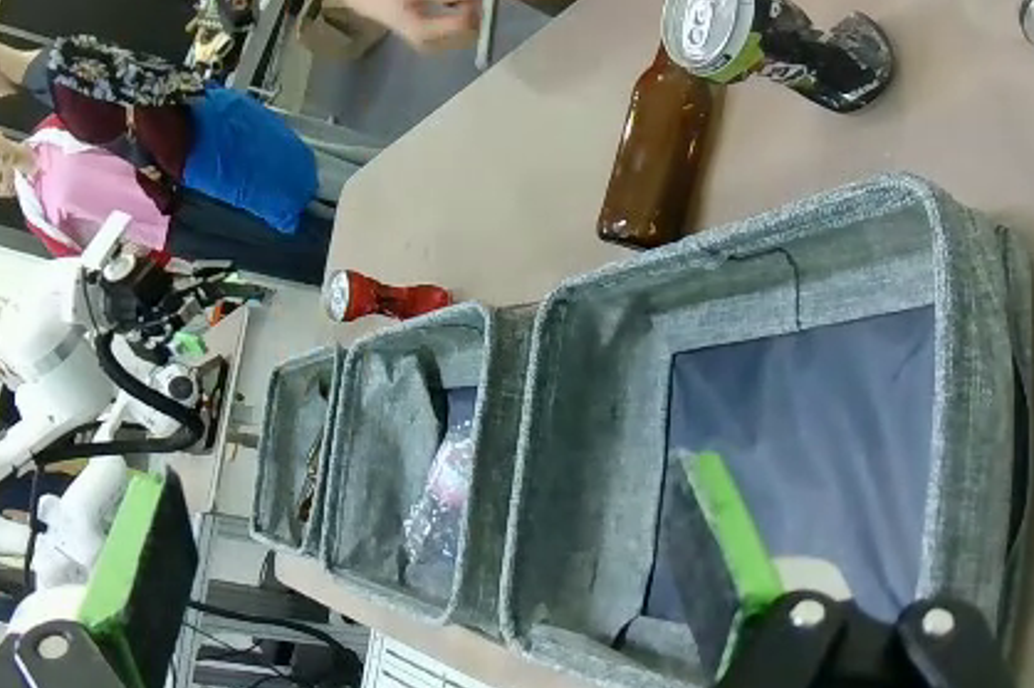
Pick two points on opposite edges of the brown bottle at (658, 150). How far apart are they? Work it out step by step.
True size ≈ 5.8 cm
Endpoints: (619, 140), (702, 163)
Size in the image = √((702 - 619)² + (163 - 140)²) = 86 px
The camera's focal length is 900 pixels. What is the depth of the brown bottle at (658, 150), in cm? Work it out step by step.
Distance = focal length · true size / size in the image = 900 · 5.8 / 86 = 60.7 cm
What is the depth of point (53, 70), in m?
2.189
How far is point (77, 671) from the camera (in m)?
0.091
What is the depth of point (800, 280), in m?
0.444
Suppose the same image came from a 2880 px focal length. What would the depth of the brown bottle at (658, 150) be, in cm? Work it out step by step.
Distance = focal length · true size / size in the image = 2880 · 5.8 / 86 = 194.2 cm
